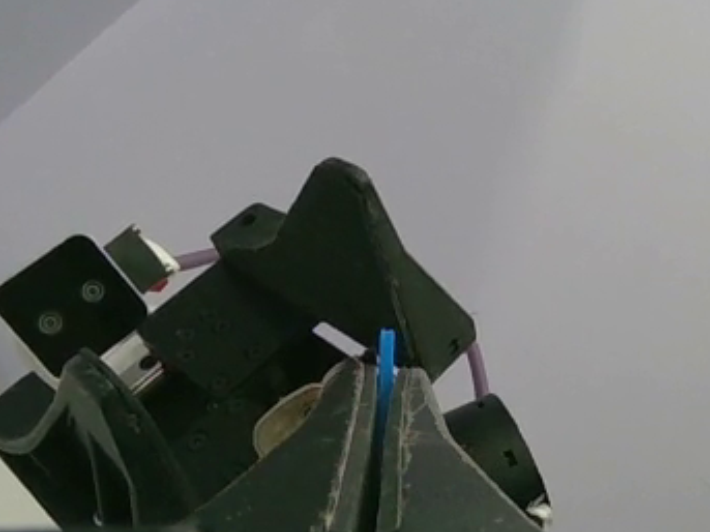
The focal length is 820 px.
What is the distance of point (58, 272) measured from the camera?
300 mm

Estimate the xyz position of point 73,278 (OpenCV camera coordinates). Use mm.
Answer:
(-101, 5, 301)

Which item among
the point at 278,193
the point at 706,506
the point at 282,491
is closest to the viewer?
the point at 282,491

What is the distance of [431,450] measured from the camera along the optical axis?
0.325ft

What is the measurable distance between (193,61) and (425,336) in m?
0.807

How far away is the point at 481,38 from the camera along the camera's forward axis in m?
0.877

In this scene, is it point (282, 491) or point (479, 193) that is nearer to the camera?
point (282, 491)

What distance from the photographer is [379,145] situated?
895mm

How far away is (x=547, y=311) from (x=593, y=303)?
4.7 cm

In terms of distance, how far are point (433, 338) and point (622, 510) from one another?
67.8 centimetres

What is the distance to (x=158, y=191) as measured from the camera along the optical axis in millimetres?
952

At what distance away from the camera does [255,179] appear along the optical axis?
3.037 ft

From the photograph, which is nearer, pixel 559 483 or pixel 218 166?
pixel 559 483

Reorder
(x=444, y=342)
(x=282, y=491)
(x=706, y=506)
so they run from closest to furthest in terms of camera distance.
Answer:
1. (x=282, y=491)
2. (x=444, y=342)
3. (x=706, y=506)

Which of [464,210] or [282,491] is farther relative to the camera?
[464,210]

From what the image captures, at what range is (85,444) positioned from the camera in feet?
0.684

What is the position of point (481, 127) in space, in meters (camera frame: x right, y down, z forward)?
(0.136, -0.148, 0.870)

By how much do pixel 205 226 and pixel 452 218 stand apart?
280 mm

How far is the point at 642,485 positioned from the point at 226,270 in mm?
656

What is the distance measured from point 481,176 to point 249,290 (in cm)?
62.2

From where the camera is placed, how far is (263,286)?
26.9cm

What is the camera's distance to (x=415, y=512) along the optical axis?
0.263 feet

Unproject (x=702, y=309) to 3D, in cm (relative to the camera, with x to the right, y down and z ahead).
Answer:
(35.3, 4.4, 80.1)
